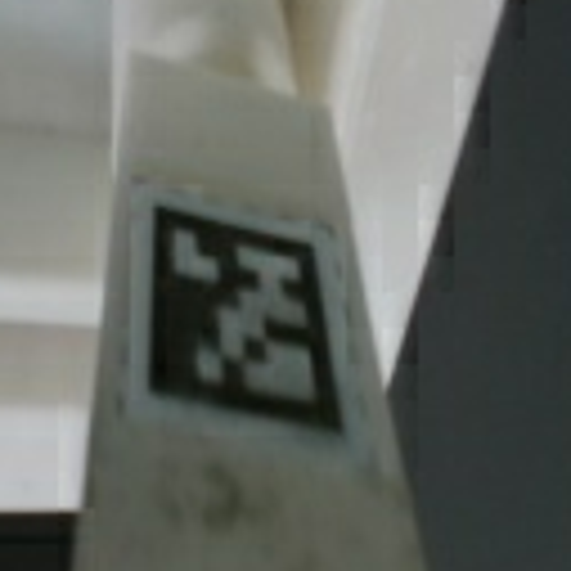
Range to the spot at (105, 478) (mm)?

Approximately 63 millimeters

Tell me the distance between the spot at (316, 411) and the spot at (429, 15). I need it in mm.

Approximately 63 millimeters

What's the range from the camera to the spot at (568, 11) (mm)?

Approximately 163 millimeters

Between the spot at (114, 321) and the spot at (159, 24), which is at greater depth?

The spot at (159, 24)

